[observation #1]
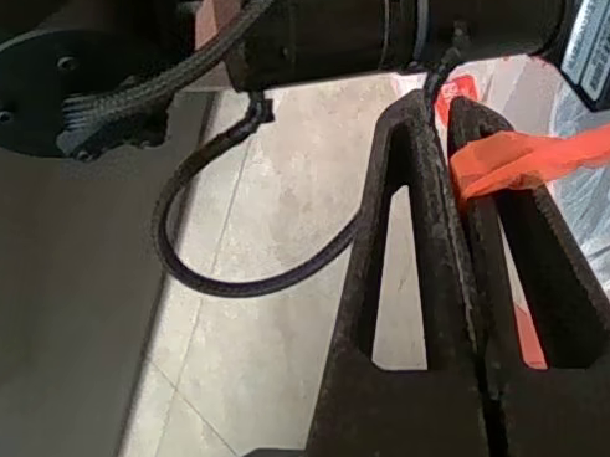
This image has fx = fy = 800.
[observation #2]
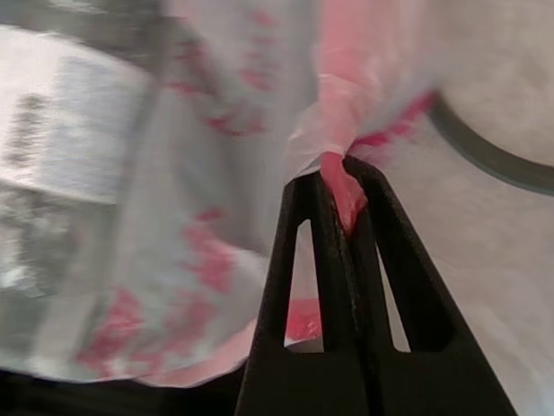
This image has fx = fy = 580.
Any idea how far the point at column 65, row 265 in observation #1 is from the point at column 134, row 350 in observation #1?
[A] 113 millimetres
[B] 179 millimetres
B
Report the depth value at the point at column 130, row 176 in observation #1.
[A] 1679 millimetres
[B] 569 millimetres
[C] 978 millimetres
C
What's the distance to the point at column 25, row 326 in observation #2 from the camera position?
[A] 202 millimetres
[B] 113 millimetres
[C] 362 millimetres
A
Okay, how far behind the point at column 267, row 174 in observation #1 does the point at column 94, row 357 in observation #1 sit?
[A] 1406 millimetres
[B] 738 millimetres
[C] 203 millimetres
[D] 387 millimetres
C
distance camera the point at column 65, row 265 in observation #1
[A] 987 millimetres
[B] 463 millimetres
A
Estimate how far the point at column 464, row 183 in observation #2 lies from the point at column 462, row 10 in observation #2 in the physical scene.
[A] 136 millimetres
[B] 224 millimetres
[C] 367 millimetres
A
